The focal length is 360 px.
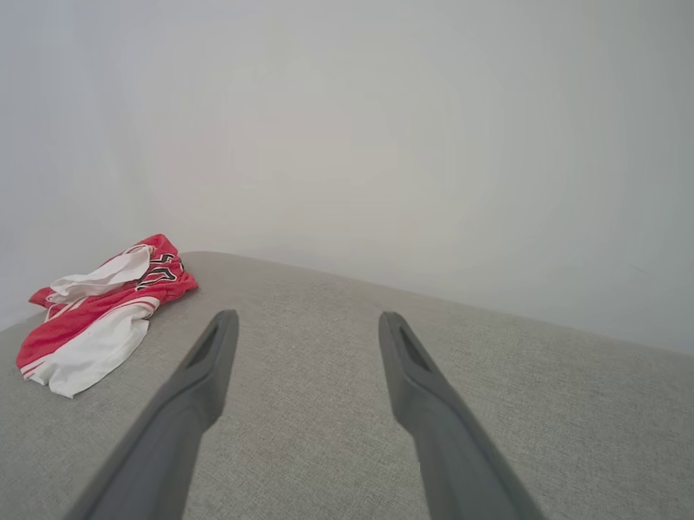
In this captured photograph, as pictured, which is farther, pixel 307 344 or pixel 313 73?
pixel 313 73

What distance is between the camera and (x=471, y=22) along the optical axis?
442 mm

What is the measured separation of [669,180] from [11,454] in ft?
2.297

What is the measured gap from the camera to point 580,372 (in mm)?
325

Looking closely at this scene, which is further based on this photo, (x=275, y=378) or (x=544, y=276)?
(x=544, y=276)

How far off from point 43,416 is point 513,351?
43.3cm

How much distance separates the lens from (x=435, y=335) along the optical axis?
0.374 metres

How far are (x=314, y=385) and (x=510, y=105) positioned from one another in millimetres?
404

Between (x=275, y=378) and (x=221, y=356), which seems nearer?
(x=221, y=356)

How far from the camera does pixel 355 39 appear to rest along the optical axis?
50.2 cm

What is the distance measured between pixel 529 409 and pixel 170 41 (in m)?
0.801

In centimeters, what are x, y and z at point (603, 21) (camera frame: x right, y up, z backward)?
(26.8, 25.0, -39.6)

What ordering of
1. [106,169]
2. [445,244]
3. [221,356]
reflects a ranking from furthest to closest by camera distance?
[106,169] > [445,244] > [221,356]

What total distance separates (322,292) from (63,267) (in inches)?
31.03

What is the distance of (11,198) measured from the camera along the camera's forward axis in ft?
2.344

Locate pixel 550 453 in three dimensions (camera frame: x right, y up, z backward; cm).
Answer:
(13.2, -12.7, -24.9)

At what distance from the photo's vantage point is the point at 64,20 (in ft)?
2.428

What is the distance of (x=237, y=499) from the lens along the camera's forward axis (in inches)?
8.84

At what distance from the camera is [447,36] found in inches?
18.03

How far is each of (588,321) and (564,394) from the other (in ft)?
0.898

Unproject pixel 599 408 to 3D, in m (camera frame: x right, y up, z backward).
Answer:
(0.186, -0.110, -0.285)

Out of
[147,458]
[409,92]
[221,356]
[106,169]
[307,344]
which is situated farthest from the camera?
[106,169]

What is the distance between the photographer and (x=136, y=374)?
32.7cm
